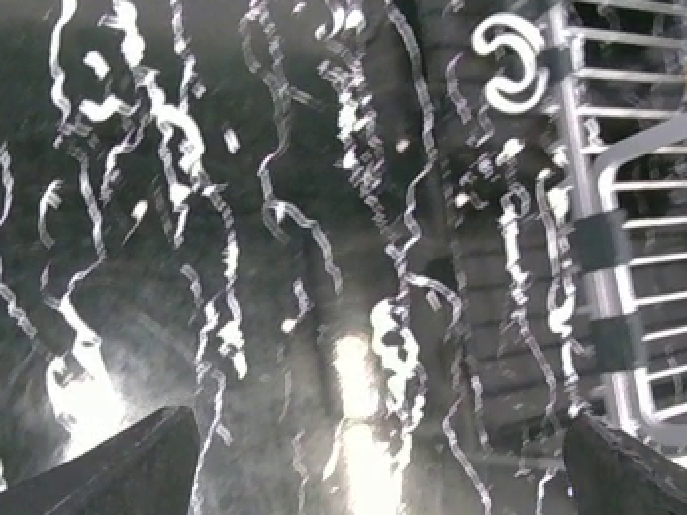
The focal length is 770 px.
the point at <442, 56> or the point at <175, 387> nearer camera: point at <175, 387>
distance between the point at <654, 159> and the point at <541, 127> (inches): 4.3
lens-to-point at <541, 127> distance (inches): 19.7
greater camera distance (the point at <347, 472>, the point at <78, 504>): point at <347, 472>
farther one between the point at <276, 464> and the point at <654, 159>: point at <654, 159>
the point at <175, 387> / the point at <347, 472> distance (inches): 4.0
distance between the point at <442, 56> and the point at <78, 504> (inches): 16.3
